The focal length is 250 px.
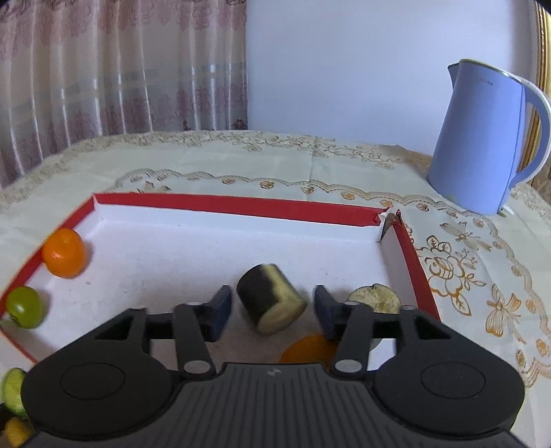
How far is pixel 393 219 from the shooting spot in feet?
0.70

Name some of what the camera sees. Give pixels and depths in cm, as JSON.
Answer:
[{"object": "eggplant chunk", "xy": [272, 298], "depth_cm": 12.9}, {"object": "red tray", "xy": [220, 203], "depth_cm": 23.1}]

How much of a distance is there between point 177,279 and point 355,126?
974 millimetres

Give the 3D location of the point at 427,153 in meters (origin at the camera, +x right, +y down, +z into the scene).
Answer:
(0.598, -0.294, 0.837)

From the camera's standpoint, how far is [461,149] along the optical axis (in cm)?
29.4

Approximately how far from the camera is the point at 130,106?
2.555 feet

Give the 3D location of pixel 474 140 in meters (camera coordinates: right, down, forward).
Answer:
(0.291, -0.129, 0.271)

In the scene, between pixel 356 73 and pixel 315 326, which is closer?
pixel 315 326

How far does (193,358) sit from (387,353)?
12.5 cm

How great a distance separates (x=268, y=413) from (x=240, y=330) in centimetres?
12.2

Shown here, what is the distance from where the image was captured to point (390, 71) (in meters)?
0.76

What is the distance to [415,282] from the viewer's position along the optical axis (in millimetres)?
160

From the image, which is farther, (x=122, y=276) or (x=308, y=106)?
(x=308, y=106)

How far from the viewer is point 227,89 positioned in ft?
3.64

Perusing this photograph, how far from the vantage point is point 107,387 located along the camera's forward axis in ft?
0.14

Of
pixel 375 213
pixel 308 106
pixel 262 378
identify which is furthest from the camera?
pixel 308 106

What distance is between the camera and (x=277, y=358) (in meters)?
0.14

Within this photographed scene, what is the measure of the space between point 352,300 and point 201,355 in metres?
0.11
